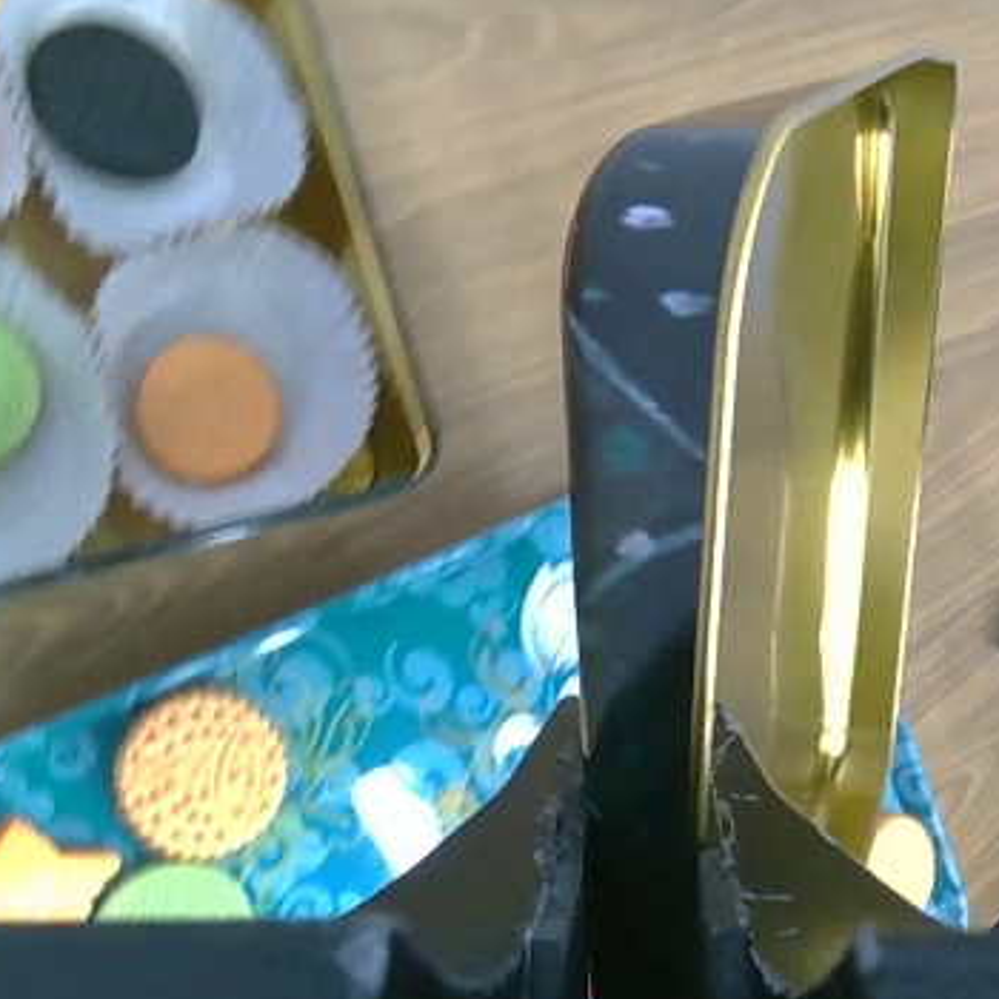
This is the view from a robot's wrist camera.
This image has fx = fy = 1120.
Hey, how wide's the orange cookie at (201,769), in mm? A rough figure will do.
46
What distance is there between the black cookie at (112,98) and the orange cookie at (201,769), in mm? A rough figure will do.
193
